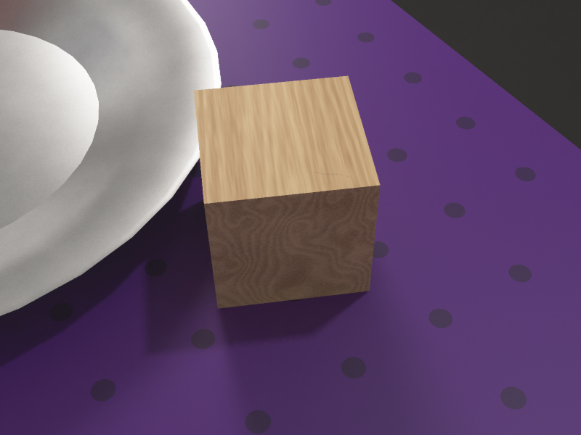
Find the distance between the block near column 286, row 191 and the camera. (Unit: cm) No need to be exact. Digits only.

25

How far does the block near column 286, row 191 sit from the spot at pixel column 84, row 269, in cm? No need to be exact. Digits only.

7

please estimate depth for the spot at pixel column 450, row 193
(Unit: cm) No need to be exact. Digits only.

32

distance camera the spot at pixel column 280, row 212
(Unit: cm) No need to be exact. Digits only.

25

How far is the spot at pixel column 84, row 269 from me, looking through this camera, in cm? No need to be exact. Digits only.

27

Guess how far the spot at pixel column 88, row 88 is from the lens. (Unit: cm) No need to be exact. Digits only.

36

